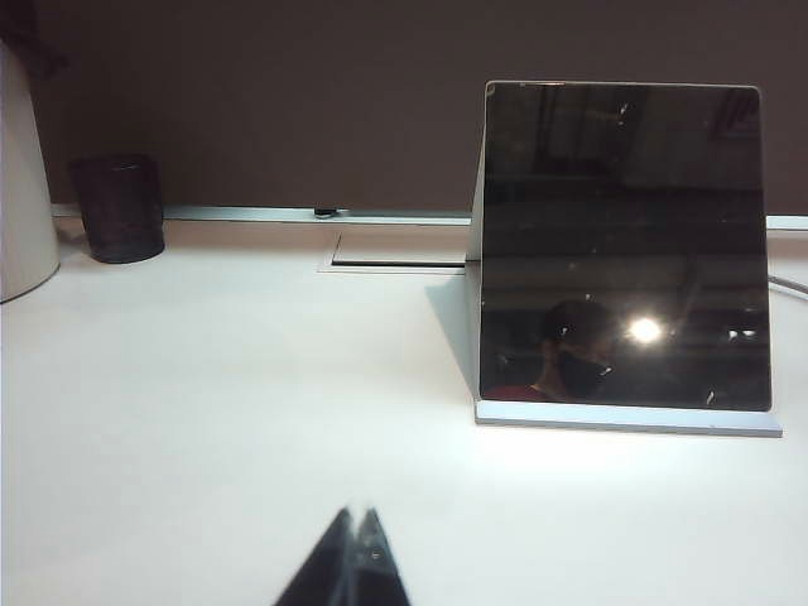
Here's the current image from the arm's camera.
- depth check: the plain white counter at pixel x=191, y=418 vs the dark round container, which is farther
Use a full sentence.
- Measured from the camera, the farther of the plain white counter and the dark round container is the dark round container.
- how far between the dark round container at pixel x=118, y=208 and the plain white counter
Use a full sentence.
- The vector from the dark round container to the plain white counter has a length of 0.310 m.
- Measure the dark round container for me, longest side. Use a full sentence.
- A ruler laid along the dark round container would read about 0.114 m.
